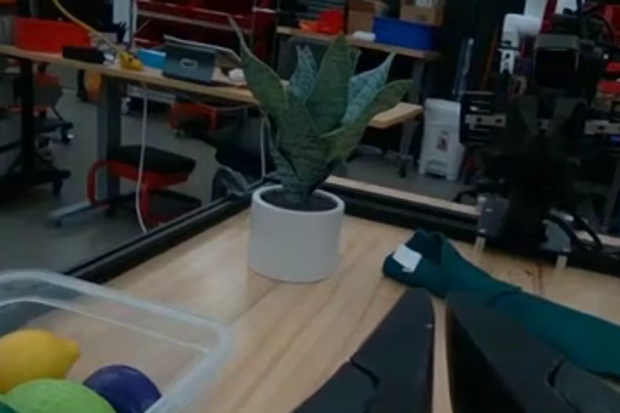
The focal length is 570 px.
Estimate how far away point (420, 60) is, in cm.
472.9
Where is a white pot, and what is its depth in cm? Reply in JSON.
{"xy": [293, 236], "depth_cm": 56.2}
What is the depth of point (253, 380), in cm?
41.1
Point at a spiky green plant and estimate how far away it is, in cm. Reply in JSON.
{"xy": [321, 108], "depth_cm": 55.0}
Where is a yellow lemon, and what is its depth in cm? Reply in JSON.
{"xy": [30, 356], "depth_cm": 33.6}
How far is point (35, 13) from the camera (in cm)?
272.2
